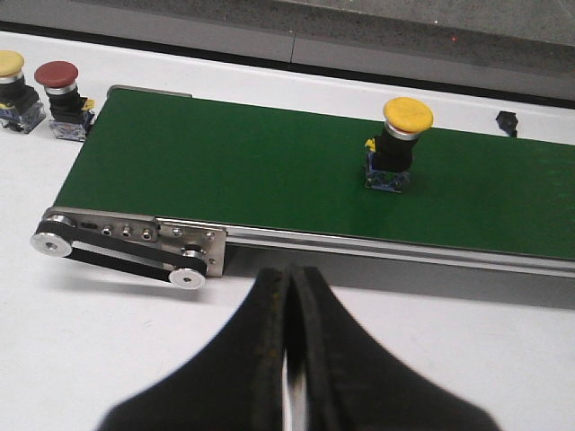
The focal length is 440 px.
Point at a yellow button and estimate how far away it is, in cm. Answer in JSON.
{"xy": [408, 114], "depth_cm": 33.3}
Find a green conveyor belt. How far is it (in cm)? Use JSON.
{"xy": [163, 154], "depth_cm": 37.1}
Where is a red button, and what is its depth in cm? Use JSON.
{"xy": [55, 74], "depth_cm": 41.4}
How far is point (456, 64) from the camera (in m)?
0.590
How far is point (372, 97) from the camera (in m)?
0.589
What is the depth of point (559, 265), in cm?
35.5
